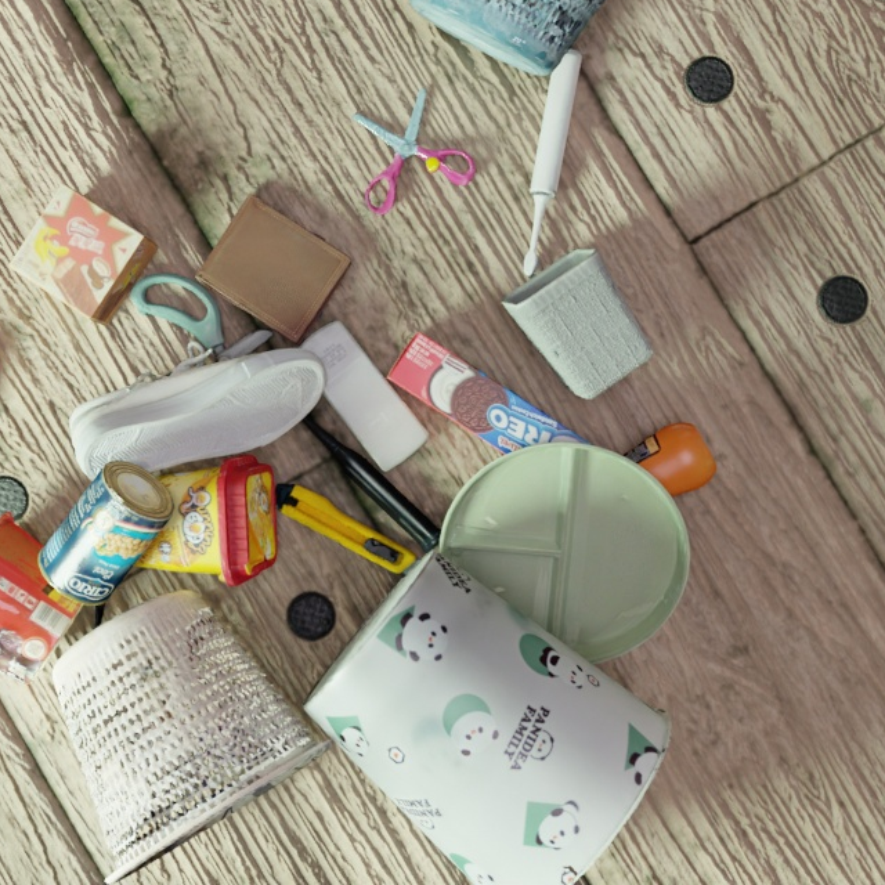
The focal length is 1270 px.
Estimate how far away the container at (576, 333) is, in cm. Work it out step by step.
Edge pixels: (543, 271), (621, 380)
True size: about 12.6 cm
Size in the image = sqrt((621 - 543)^2 + (380 - 271)^2) = 134 px
Distance from the camera = focal length * true size / size in the image = 1270 * 12.6 / 134 = 119.4 cm
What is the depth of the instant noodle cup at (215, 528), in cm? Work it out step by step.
Edge pixels: (138, 562), (274, 562)
True size: about 12.8 cm
Size in the image = 274 - 138 = 136 px
Distance from the camera = focal length * true size / size in the image = 1270 * 12.8 / 136 = 119.5 cm
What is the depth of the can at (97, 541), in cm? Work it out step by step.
Edge pixels: (152, 473), (60, 594)
True size: about 13.4 cm
Size in the image = sqrt((152 - 60)^2 + (594 - 473)^2) = 152 px
Distance from the camera = focal length * true size / size in the image = 1270 * 13.4 / 152 = 112.0 cm
